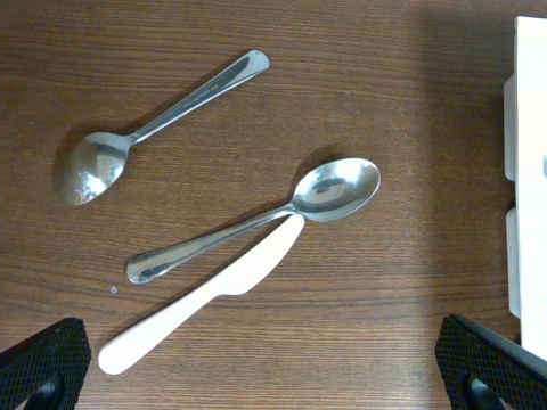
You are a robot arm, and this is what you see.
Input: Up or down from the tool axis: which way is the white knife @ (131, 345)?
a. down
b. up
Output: a. down
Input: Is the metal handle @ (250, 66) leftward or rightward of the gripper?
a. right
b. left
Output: b. left
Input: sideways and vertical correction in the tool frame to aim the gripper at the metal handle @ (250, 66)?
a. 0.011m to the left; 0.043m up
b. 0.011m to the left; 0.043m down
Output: a. 0.011m to the left; 0.043m up
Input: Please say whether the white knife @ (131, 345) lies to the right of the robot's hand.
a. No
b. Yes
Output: a. No
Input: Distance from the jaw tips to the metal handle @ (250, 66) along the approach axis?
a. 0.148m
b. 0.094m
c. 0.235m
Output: c. 0.235m
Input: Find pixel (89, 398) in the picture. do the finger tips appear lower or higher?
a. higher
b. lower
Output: a. higher
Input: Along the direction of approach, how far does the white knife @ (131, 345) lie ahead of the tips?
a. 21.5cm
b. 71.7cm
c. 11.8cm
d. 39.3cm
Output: c. 11.8cm
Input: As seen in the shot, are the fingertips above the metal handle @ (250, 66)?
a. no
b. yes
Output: a. no
